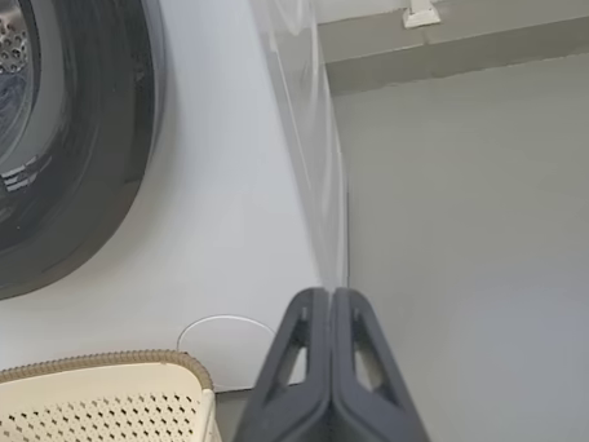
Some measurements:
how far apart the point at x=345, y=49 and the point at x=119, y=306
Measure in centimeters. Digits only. 69.2
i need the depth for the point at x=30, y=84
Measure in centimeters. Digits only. 43.8
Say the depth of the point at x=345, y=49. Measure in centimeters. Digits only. 110.1
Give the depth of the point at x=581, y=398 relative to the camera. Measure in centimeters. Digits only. 54.9
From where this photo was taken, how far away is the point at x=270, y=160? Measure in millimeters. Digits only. 477
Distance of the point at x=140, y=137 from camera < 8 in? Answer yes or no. No
